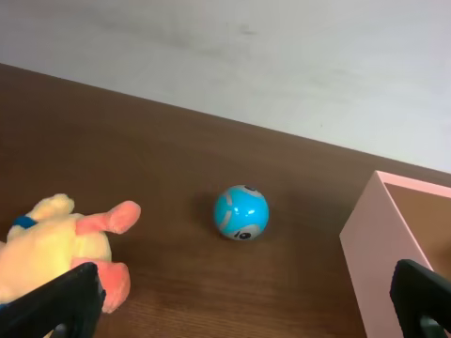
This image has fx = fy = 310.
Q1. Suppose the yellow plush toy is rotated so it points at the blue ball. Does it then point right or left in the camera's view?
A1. Right

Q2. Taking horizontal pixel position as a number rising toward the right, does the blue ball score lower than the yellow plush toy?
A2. No

